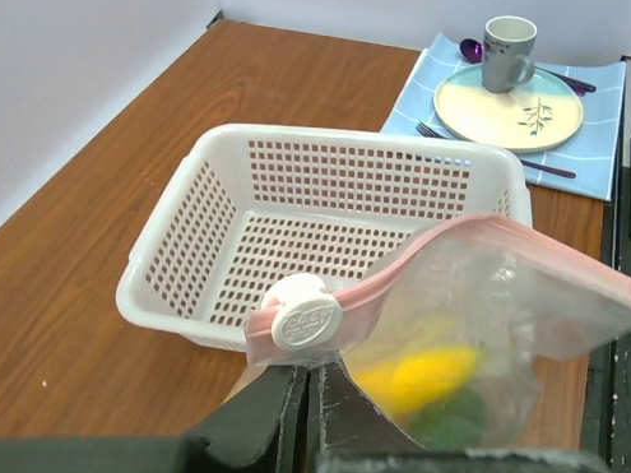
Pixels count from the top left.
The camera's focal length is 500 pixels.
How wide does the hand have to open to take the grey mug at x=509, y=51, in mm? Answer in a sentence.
To fit around the grey mug at x=509, y=51, the fingers should spread 66 mm.
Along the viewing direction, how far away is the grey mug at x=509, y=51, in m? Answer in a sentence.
The grey mug at x=509, y=51 appears at a camera distance of 0.675 m.
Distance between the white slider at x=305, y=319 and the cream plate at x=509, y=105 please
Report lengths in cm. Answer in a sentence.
The straight-line distance between the white slider at x=305, y=319 and the cream plate at x=509, y=105 is 70.6 cm.
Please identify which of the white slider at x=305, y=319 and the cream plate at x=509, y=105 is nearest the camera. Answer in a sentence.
Of the two, the white slider at x=305, y=319 and the cream plate at x=509, y=105, the one nearest the camera is the white slider.
